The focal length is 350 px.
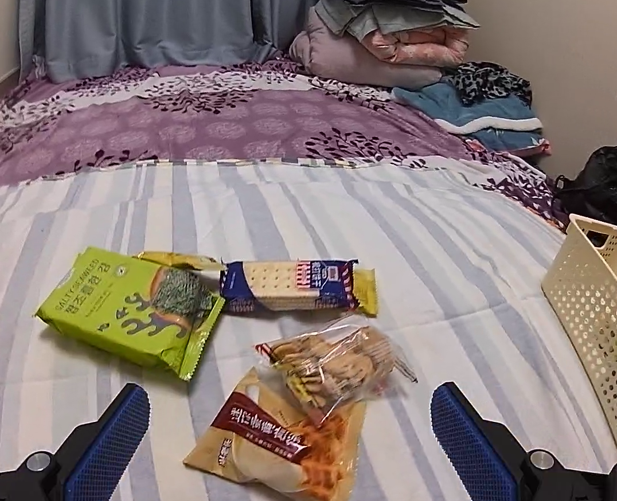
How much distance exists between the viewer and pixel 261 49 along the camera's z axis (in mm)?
1289

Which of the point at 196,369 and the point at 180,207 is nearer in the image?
the point at 196,369

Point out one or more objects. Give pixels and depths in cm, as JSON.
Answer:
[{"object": "green seaweed pack", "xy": [130, 309], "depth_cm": 23.6}, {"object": "tan bread pack", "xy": [284, 446], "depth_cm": 18.3}, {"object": "blue cracker pack", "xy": [291, 285], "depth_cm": 29.0}]

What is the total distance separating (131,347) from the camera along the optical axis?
209 mm

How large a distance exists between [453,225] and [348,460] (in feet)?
1.254

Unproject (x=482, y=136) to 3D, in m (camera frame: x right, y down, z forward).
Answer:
(0.608, -0.412, 1.087)

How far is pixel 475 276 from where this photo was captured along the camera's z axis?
382 mm

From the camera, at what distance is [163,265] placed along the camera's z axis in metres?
0.270

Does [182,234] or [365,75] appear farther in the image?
[365,75]

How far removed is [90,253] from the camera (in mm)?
267

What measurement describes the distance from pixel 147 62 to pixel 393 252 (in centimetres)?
129.3

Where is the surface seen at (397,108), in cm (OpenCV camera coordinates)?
(30.8, -49.3, 112.1)

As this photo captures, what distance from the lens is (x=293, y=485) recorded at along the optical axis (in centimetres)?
17.0

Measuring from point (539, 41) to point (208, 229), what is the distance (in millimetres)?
1488

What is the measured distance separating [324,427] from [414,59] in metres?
1.384

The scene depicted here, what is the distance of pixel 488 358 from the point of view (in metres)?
0.293

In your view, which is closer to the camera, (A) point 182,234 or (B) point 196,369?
(B) point 196,369

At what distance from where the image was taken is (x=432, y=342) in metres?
0.300
